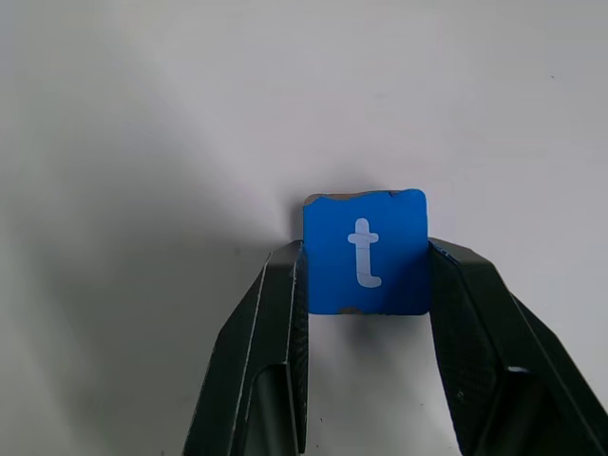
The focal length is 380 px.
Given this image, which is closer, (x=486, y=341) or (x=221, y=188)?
(x=486, y=341)

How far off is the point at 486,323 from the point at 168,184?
0.109 meters

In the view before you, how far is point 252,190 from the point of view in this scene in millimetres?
131

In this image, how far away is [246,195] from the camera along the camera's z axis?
0.131m

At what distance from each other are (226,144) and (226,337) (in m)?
0.085

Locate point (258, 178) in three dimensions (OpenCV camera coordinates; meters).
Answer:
(-0.014, -0.017, 0.131)

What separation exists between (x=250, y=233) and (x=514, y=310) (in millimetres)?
84

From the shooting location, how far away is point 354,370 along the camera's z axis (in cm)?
11.2

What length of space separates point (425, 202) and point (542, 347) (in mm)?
44

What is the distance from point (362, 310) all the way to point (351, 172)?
51 millimetres

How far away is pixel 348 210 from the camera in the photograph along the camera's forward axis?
9.8 centimetres

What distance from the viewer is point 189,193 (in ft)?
0.434

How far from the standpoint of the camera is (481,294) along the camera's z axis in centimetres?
6.9

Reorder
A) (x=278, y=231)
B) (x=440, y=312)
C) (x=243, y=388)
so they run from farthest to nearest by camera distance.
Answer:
1. (x=278, y=231)
2. (x=440, y=312)
3. (x=243, y=388)

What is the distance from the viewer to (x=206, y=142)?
134mm

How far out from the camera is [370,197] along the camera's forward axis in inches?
3.88

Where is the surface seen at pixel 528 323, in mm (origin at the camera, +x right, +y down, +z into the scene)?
(40, 17, 64)

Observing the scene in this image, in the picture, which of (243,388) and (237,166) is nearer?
(243,388)

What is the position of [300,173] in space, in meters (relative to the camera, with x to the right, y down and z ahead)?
(0.000, -0.019, 0.129)

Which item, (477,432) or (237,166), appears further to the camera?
(237,166)

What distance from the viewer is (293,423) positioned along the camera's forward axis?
6.8 cm

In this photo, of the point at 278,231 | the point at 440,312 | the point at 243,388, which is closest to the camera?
the point at 243,388

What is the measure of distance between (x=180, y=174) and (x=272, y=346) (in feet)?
0.292
